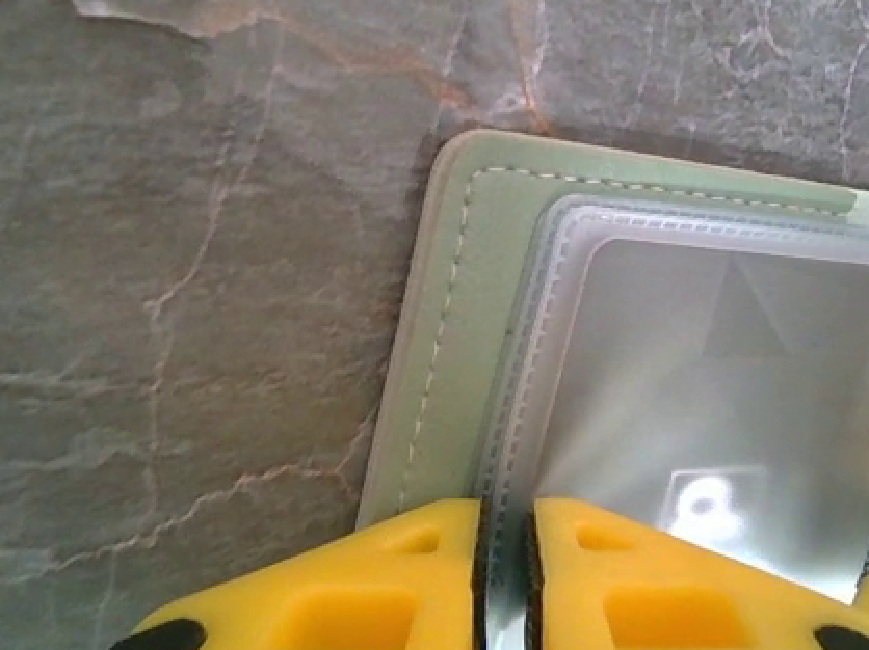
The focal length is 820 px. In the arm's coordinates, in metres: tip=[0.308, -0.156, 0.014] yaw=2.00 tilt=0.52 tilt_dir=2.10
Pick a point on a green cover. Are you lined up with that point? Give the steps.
Green cover: at (439, 337)
Where the gripper would land: (505, 536)
Error right in the picture ≈ -0.005 m
Error up in the picture ≈ 0.025 m
Picture right, in the arm's axes = (cos(yaw), sin(yaw)) = (cos(2.00), sin(2.00)) = (-0.416, 0.909)
Picture up, in the arm's axes = (-sin(yaw), cos(yaw)) = (-0.909, -0.416)
Move = error right · picture right + error up · picture up = -0.005 · (-0.416, 0.909) + 0.025 · (-0.909, -0.416) = (-0.021, -0.015) m
New position = tip + move = (0.308, -0.156) + (-0.021, -0.015) = (0.287, -0.171) m
Length of the move = √((-0.021)² + (-0.015)²) = 0.026 m
Lined up (within 0.02 m)? 0.026 ≥ 0.02, so no
